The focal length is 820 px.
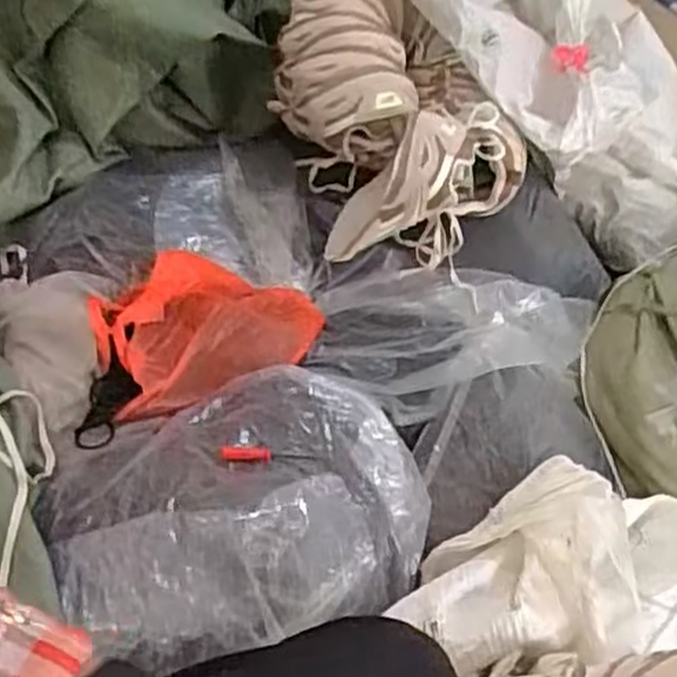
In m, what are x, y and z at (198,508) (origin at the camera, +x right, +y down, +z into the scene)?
(-0.125, 0.154, 0.745)

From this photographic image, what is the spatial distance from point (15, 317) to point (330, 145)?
0.43 metres

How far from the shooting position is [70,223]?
101.8 centimetres

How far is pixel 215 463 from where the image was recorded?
0.80 m

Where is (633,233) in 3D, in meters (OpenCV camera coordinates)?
(0.457, -0.161, 1.255)

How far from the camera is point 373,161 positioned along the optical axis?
108.8 centimetres

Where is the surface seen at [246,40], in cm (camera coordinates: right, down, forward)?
(-11.7, -38.9, 110.4)

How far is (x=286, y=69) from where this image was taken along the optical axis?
1069 mm

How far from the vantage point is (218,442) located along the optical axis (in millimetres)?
843

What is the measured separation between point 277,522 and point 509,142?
0.56 m

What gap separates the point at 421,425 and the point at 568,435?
183 millimetres

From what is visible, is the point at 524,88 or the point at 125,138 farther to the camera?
the point at 125,138

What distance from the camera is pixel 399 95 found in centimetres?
101.8

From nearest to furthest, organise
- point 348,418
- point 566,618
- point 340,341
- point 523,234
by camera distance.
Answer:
point 566,618 < point 348,418 < point 340,341 < point 523,234

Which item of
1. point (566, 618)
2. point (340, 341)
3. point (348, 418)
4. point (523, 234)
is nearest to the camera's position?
point (566, 618)

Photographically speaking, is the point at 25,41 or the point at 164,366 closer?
the point at 164,366

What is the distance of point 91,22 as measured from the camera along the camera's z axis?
1.05 m

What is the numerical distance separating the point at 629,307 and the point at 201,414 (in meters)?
0.61

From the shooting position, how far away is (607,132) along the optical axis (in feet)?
3.63

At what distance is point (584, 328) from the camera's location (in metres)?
1.11

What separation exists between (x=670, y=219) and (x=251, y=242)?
0.63 meters

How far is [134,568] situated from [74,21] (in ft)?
2.25

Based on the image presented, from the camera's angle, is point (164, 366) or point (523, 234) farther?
point (523, 234)
